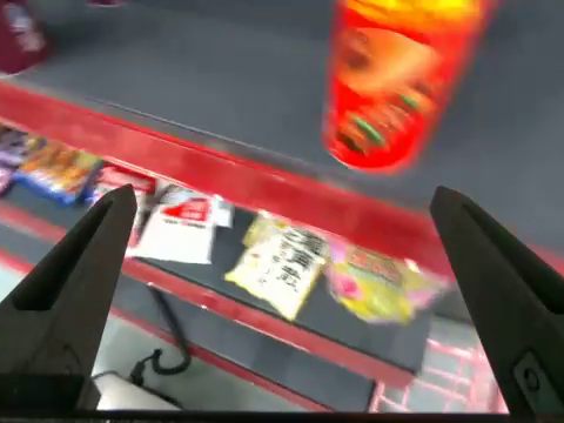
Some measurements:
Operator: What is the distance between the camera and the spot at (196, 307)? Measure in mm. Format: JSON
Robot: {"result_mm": 1039}
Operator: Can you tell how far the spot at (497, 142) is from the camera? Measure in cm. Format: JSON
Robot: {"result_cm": 27.3}
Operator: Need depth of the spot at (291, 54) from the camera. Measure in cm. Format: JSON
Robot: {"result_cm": 33.1}
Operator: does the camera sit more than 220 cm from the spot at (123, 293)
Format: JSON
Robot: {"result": false}
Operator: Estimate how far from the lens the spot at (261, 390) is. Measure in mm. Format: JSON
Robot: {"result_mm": 1021}
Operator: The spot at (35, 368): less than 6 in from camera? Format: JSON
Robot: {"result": true}
